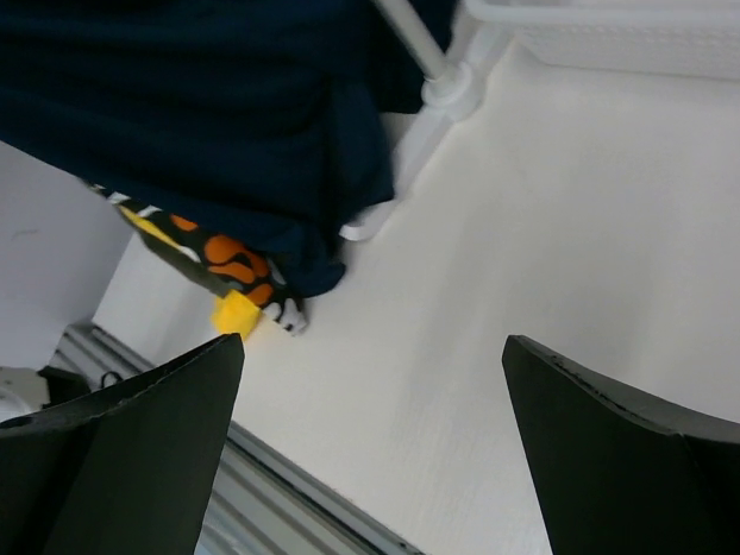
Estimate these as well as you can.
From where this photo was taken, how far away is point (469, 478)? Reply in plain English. 33.6 centimetres or so.
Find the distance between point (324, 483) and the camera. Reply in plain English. About 41.2 centimetres.
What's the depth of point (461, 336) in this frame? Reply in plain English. The depth is 36.2 centimetres.
